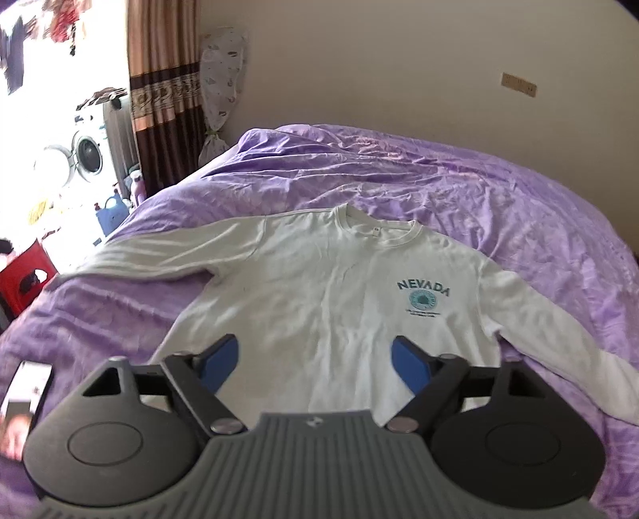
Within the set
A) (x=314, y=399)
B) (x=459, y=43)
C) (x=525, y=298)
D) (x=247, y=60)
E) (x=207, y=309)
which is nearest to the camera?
(x=314, y=399)

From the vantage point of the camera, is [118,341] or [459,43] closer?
[118,341]

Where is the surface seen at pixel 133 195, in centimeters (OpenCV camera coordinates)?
(-117.8, -48.1, 165.9)

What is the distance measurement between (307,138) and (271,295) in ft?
2.322

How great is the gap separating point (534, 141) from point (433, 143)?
105.1cm

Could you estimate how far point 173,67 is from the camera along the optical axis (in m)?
1.372

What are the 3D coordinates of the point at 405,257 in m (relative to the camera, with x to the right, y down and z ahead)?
(0.179, -0.022, 0.578)

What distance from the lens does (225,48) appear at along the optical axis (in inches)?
60.41

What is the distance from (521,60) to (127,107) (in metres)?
2.668

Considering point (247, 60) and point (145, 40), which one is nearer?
point (145, 40)

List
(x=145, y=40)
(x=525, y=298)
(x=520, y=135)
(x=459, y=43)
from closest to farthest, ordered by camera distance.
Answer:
(x=525, y=298) → (x=145, y=40) → (x=459, y=43) → (x=520, y=135)

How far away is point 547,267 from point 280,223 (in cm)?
63.3

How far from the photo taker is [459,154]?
105.4 cm

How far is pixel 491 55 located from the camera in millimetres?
1259

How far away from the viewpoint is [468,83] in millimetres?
1432

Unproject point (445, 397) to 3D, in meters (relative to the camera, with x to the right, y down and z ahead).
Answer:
(0.034, 0.033, 0.067)

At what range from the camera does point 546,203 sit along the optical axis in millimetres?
774

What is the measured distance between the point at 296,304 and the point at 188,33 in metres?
1.968

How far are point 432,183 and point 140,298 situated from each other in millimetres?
845

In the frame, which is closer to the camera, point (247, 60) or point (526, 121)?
point (526, 121)

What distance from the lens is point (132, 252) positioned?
517 mm

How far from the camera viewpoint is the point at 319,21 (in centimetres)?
144.4

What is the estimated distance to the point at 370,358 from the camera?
1.307 feet
